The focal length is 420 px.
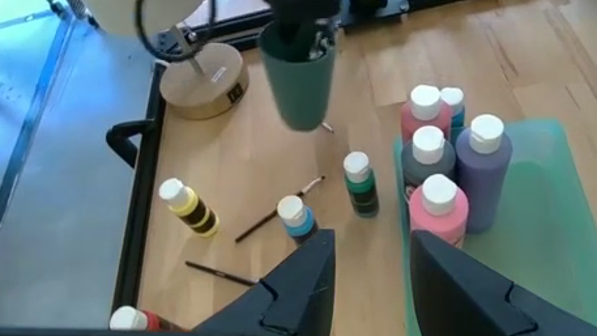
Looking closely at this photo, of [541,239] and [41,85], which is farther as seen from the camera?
[41,85]

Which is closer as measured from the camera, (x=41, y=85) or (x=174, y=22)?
(x=174, y=22)

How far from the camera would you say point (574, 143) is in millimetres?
494

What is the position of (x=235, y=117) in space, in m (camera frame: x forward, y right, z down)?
(0.664, -0.095, -0.078)

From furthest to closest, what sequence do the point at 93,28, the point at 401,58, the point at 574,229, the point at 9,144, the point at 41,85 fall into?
the point at 93,28, the point at 41,85, the point at 9,144, the point at 401,58, the point at 574,229

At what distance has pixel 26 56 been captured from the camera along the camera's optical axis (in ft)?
8.373

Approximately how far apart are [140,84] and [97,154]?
42.6 cm

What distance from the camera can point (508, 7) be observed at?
2.127 feet

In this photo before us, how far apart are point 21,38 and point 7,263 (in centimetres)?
157.9

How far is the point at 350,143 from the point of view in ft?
1.907

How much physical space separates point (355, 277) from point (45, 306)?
4.970ft

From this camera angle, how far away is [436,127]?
0.392 meters

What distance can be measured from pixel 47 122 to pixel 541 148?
2.284 m

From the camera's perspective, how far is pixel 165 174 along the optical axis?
63.4 cm

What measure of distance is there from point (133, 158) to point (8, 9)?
2.927 meters

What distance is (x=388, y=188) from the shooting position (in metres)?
0.527

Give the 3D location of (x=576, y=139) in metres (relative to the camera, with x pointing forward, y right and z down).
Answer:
(0.496, 0.345, -0.036)

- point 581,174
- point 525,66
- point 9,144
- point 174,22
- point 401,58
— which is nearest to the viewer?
point 581,174

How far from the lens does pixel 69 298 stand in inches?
61.80

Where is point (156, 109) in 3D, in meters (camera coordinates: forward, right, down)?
(0.691, -0.224, -0.093)

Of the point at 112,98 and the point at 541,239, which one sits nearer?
the point at 541,239

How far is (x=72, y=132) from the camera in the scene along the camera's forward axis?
2079 millimetres

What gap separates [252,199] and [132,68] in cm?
192.7
